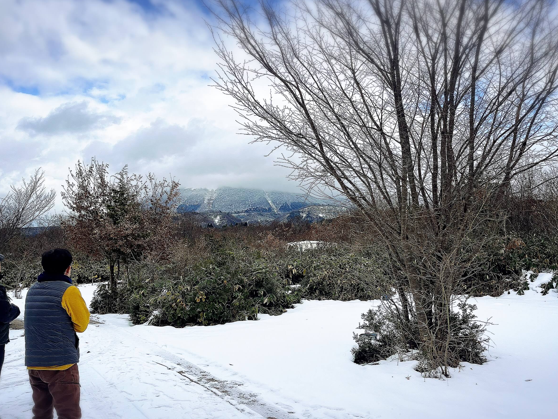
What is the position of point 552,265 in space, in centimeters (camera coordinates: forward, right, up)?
(1033, 805, -164)

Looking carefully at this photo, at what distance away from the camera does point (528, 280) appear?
10290mm

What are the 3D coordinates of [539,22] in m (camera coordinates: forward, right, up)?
(4.20, 3.09, 2.22)

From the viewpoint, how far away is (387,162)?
4432 mm

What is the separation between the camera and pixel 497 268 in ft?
37.3

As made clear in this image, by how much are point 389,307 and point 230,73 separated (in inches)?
147

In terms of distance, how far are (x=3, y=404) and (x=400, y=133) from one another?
562 cm

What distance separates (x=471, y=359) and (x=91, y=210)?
10.7 meters

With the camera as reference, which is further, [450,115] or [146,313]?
[146,313]

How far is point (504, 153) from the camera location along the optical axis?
4395 millimetres

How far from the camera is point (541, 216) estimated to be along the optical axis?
1391 cm

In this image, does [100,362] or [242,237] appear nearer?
[100,362]

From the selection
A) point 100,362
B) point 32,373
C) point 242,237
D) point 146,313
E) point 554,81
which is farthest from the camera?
point 242,237

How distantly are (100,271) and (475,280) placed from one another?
17621mm

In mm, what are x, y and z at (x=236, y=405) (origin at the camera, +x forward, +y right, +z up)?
(3936, -469, -2182)

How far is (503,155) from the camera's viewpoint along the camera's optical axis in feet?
14.4

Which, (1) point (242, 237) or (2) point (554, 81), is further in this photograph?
(1) point (242, 237)

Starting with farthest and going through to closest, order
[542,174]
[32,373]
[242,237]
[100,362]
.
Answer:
[242,237] > [542,174] > [100,362] > [32,373]

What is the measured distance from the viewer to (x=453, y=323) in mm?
4568

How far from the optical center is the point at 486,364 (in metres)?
4.54

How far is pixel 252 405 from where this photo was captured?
3949 mm

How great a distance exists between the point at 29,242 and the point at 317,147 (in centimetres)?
2588

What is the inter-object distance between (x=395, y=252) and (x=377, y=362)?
163 cm
